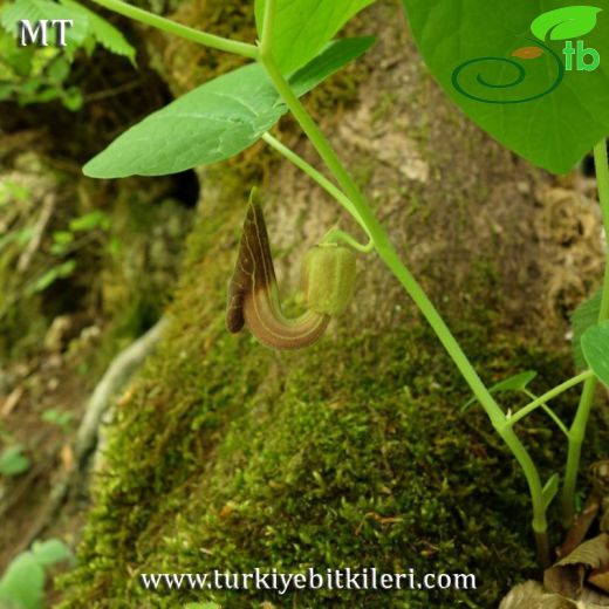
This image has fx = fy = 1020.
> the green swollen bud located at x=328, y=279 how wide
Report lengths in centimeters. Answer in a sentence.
To grasp the green swollen bud located at x=328, y=279, the gripper must open about 1.3 centimetres.
